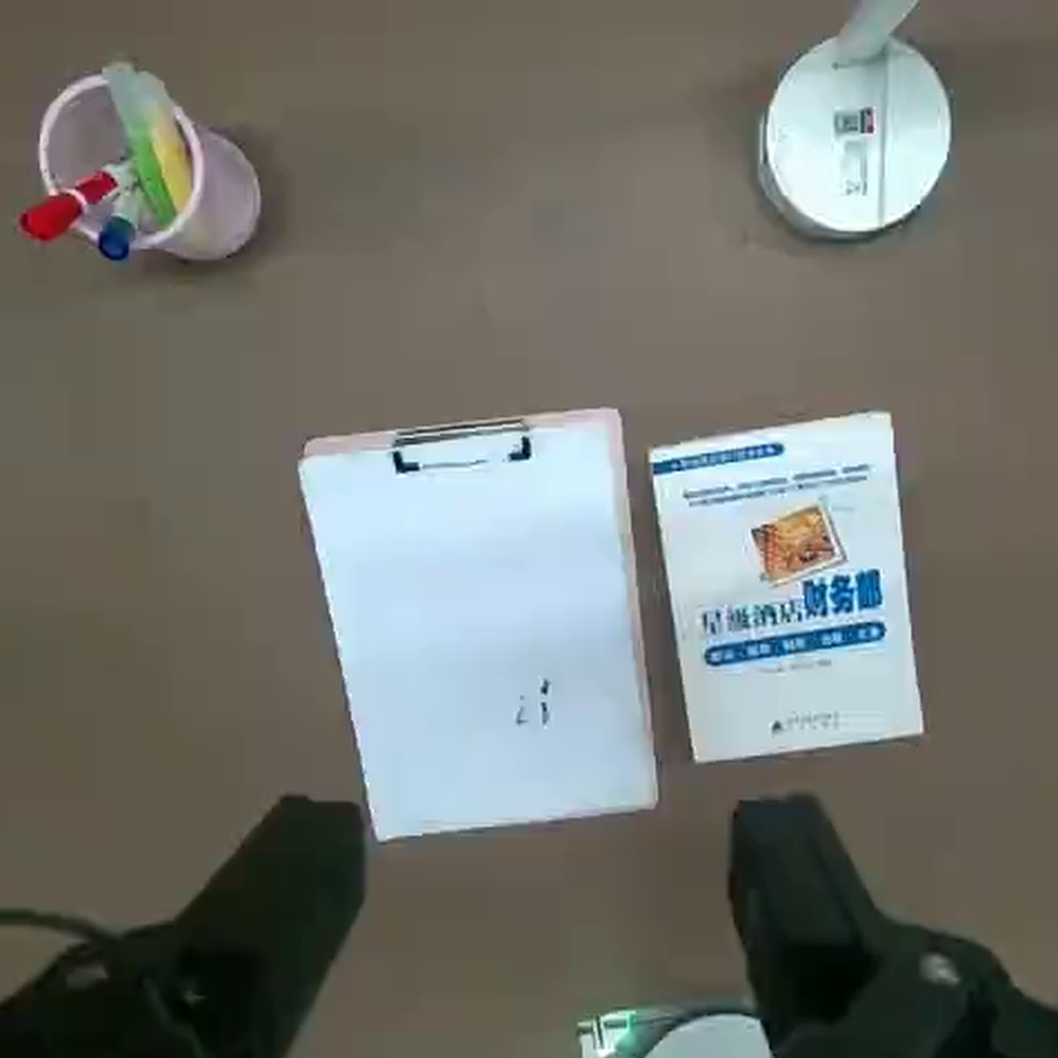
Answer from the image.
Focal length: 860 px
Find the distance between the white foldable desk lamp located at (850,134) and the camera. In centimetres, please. Somewhere near 54.0cm.
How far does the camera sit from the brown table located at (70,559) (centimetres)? Depth: 61.8cm.
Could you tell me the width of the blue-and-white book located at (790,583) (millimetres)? 170mm wide.
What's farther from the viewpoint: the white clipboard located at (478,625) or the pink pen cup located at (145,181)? The white clipboard sits farther back.
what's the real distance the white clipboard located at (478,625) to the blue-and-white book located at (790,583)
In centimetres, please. roughly 22.8cm
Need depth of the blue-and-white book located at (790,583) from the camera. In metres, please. Estimated at 0.620m.
